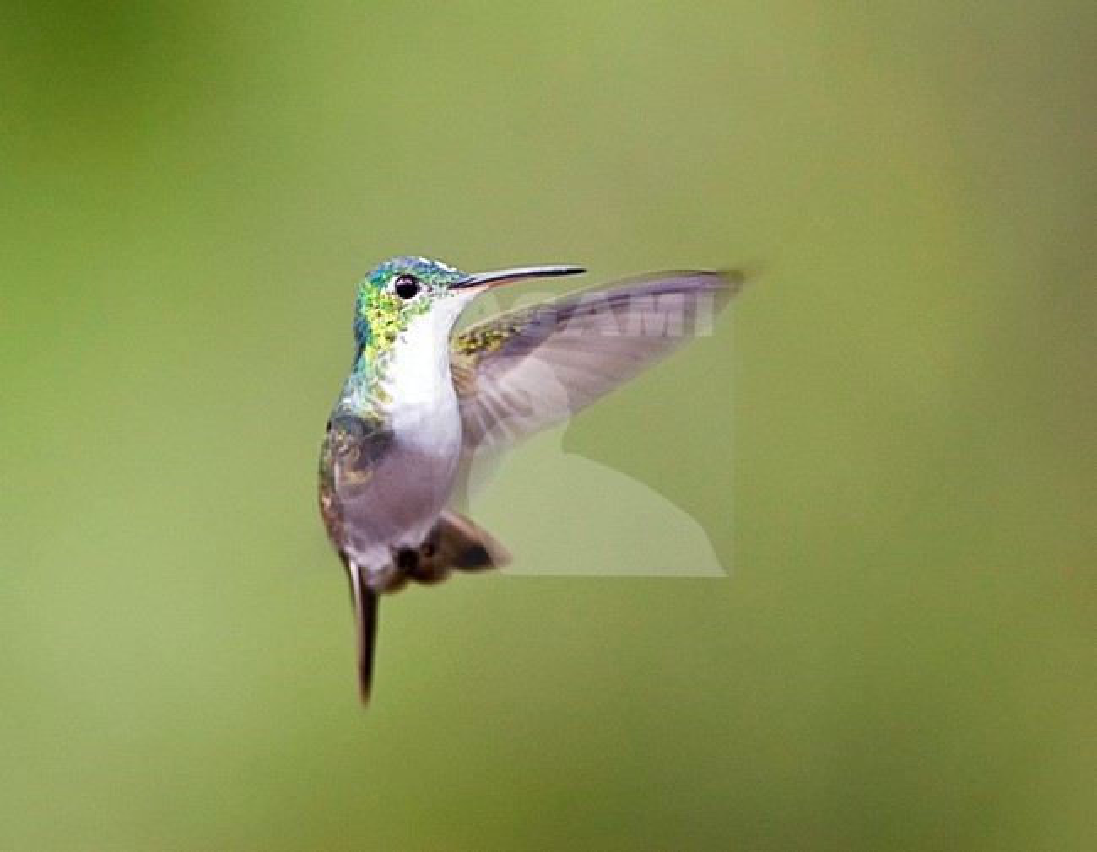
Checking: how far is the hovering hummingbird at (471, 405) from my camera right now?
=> Around 29cm.
